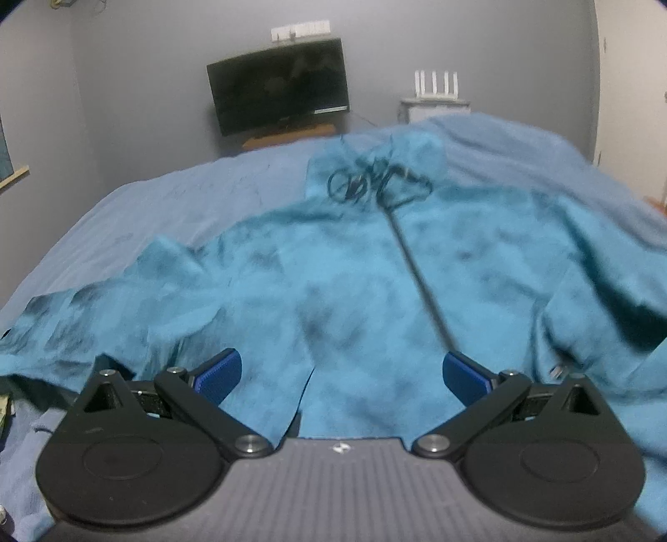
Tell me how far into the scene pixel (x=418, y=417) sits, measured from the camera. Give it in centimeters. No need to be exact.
24 cm
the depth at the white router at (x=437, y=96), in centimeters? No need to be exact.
180 cm
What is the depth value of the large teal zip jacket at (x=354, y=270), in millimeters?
411 mm
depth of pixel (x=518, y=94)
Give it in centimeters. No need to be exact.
173 cm
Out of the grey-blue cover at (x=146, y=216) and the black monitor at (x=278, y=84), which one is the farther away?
The black monitor
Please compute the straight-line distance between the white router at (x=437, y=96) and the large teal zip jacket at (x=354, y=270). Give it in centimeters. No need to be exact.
194 cm
